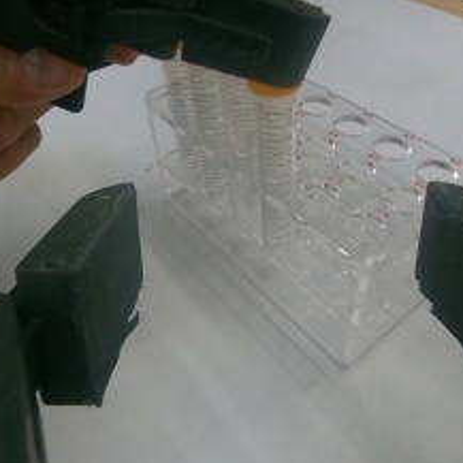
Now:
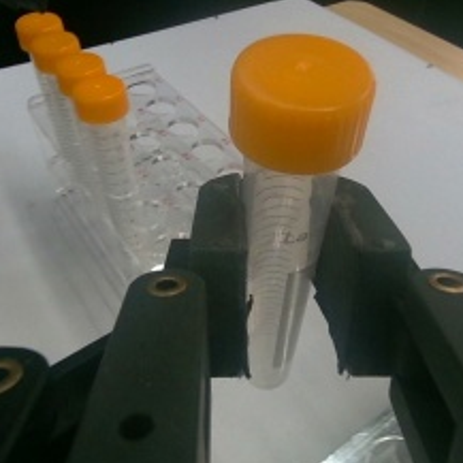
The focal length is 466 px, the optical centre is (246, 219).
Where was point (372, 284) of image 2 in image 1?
on the gripper
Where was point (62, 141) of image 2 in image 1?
[193, 131]
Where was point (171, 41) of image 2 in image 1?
hidden
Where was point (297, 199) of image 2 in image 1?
moved
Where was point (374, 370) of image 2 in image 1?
on the gripper
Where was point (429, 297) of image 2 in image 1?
on the gripper
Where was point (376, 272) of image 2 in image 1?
on the gripper
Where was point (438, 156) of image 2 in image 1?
out of view
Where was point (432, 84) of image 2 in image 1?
out of view
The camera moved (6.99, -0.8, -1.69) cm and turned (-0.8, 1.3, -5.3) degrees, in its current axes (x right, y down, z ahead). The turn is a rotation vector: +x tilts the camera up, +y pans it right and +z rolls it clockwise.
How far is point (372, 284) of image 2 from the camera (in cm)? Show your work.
In image 1: it moves with the camera, so can't triangulate
Estimated depth ≈ 7.6 cm
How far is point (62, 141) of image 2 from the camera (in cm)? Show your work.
In image 1: (193, 131)
Lens distortion: small
With the camera's turn undone = (193, 131) rotated by (0.8, -1.3, 5.3) degrees = (191, 119)
Parallax in x = 191 - 62 = 129 px
Pixels from centre = 191 - 246 = -55 px
Depth = (focal length * move right - pixels from centre * move ahead) / parallax = (466 * 6.99 - (-55) * (-1.69)) / 129 = (3257.34 - 92.95) / 129 = 3164.39 / 129 = 24.5 cm
